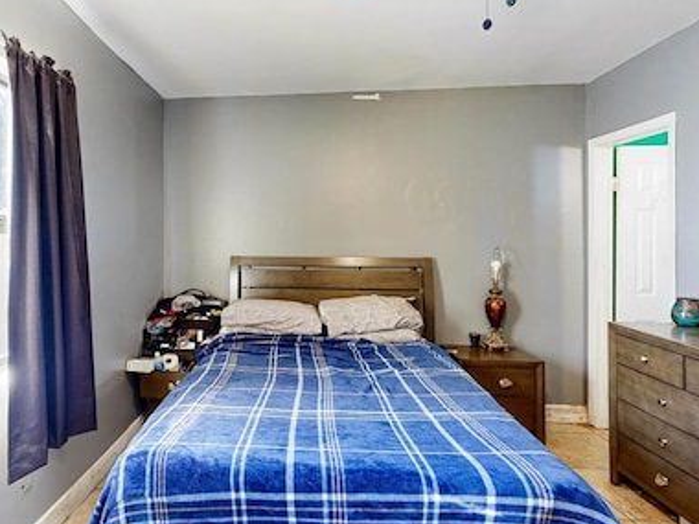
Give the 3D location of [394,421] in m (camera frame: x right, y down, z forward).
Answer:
(0.15, 0.59, 1.89)

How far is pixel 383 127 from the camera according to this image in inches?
152

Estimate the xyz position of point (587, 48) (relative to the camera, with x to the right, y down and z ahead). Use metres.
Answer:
(1.35, -1.24, 3.33)

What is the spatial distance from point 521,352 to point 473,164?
1374mm

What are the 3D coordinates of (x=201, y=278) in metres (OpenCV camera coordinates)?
(-1.15, 0.13, 3.75)

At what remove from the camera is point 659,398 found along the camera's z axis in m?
2.65

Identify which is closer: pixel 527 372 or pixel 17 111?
pixel 17 111

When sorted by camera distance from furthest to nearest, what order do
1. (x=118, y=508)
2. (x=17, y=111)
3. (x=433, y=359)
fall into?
(x=433, y=359) > (x=17, y=111) > (x=118, y=508)

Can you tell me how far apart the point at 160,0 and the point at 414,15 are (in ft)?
4.14

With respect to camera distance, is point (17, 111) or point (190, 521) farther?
point (17, 111)

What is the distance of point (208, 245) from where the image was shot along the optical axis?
3759 millimetres

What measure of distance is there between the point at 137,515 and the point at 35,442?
0.73 meters

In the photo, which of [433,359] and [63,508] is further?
[433,359]

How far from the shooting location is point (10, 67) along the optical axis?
1.72 metres

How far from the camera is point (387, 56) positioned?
3207 millimetres

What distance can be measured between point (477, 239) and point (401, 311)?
0.88 m

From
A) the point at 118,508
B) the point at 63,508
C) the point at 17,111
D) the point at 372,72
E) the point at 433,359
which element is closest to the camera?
the point at 118,508

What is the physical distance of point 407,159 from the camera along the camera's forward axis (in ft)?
12.7

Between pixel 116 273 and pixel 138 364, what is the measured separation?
628 millimetres

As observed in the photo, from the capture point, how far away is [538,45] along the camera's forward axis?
126 inches

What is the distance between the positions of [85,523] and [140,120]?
8.02 feet

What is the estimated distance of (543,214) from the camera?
3928 millimetres

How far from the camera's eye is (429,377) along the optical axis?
8.21ft
